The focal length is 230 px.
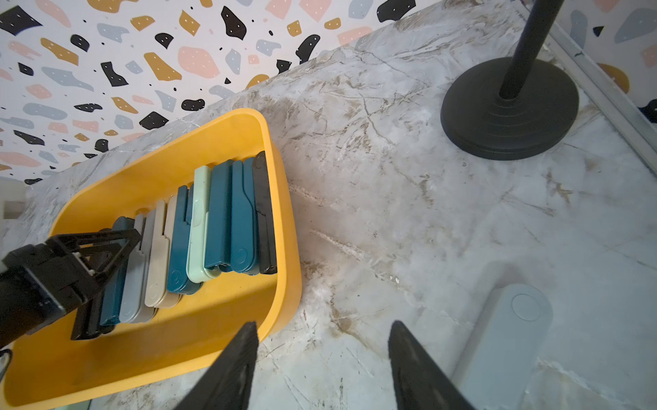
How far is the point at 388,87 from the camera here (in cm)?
30.8

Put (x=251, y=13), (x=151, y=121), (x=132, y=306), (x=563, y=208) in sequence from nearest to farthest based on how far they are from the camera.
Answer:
(x=563, y=208), (x=132, y=306), (x=251, y=13), (x=151, y=121)

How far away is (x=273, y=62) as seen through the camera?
15.91 inches

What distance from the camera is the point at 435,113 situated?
0.271 m

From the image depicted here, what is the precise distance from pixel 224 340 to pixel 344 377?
134 mm

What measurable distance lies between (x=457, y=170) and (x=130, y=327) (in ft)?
1.449

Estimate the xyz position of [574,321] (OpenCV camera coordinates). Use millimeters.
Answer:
(186, 82, 170)

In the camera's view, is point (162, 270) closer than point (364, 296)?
No

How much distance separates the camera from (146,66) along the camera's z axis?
388 mm

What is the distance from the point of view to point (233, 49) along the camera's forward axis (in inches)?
14.96

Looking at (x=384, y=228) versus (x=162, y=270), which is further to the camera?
(x=162, y=270)

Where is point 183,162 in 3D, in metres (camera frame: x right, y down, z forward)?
(-0.196, -0.053, 0.321)

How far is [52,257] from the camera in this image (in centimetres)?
20.4

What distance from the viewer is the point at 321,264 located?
25.1cm

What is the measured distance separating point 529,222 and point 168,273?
14.84 inches

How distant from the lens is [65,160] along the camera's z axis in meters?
0.545

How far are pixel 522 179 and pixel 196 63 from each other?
485 mm

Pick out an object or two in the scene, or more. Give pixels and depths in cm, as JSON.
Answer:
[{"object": "microphone stand", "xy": [508, 109], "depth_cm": 22.4}, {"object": "loose grey pliers", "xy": [504, 337], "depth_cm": 16.0}]
